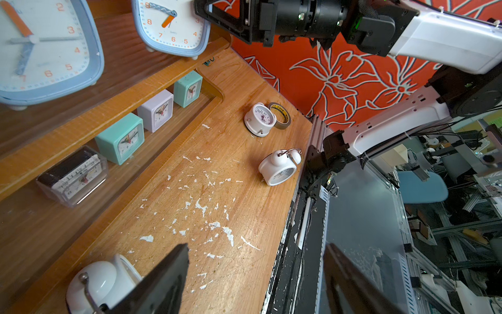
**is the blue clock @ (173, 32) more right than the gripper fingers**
No.

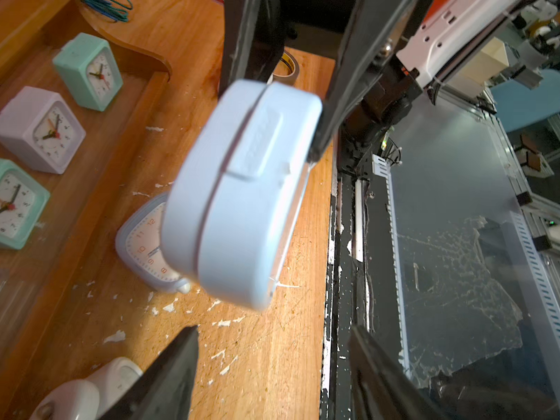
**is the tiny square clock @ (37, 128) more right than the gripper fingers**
No.

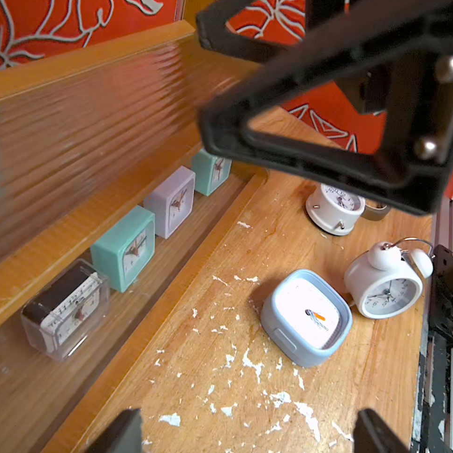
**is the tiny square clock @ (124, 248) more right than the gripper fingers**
No.

